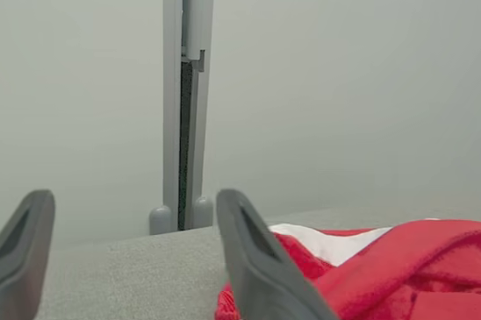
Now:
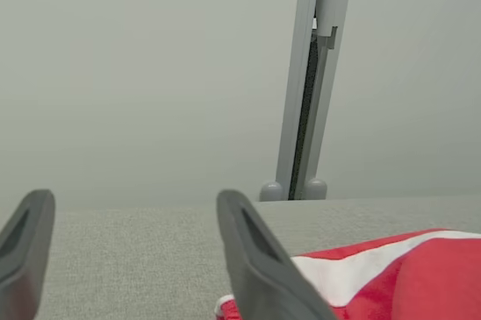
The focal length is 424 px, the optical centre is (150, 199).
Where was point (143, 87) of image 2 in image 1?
[13, 120]
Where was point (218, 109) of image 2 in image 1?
[96, 137]
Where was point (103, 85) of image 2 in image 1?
out of view
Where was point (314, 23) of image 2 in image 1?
[182, 48]
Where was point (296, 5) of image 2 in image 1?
[162, 31]
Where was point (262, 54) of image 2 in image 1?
[134, 80]
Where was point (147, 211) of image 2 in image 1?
hidden
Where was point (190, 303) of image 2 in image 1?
out of view
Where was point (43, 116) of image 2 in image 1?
out of view
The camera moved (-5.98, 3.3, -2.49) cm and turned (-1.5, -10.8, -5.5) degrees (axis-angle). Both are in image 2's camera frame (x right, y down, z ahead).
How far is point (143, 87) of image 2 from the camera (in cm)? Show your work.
In image 1: (13, 120)
Lens distortion: small
With the camera's turn undone = (13, 120) rotated by (1.5, 10.8, 5.5) degrees = (105, 103)
Shift in x = 105 - 143 = -38 px
Pixels from centre = 105 - 150 = -45 px
Depth = (focal length * move right - pixels from centre * move ahead) / shift = (424 * (-5.98) - (-45) * (-2.49)) / (-38) = (-2535.52 - 112.05) / (-38) = -2647.57 / (-38) = 69.7 cm
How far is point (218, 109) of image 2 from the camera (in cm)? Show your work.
In image 1: (96, 137)
Lens distortion: small
With the camera's turn undone = (96, 137) rotated by (1.5, 10.8, 5.5) degrees = (183, 125)
Shift in x = 183 - 218 = -35 px
Pixels from centre = 183 - 150 = 33 px
Depth = (focal length * move right - pixels from centre * move ahead) / shift = (424 * (-5.98) - 33 * (-2.49)) / (-35) = (-2535.52 - (-82.17)) / (-35) = -2453.35 / (-35) = 70.1 cm
